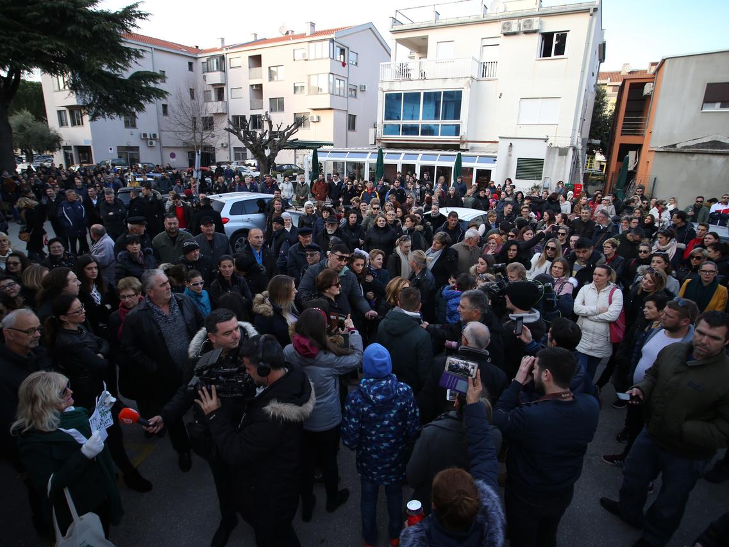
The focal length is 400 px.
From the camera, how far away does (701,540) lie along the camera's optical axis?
206 cm

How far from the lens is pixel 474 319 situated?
3.11 m

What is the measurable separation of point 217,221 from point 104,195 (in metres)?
3.84

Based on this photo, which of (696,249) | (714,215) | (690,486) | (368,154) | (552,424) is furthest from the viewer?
(368,154)

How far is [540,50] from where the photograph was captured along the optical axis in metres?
21.9

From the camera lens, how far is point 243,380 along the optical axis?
7.34ft

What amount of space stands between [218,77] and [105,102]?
23.3 meters

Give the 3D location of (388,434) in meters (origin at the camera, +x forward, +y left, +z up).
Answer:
(2.68, -0.16, -1.09)

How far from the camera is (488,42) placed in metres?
23.7

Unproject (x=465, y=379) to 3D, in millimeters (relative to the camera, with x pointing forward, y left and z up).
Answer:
(2209, -559, -590)

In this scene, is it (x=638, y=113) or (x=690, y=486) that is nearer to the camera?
(x=690, y=486)

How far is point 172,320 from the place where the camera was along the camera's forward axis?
3658 mm

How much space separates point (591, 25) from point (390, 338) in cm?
2456

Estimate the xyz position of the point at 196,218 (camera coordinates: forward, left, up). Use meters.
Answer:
(8.41, 3.60, 1.18)

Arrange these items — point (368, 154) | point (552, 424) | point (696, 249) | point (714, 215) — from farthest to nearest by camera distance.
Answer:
point (368, 154)
point (714, 215)
point (696, 249)
point (552, 424)

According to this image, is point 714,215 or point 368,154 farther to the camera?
point 368,154

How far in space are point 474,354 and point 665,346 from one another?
1.79 m

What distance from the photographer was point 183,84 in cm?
4147

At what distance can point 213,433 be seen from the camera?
2217mm

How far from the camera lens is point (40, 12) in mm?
16958

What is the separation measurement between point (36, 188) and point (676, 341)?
798 inches

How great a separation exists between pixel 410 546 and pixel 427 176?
2045 centimetres

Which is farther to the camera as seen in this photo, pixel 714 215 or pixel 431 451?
pixel 714 215
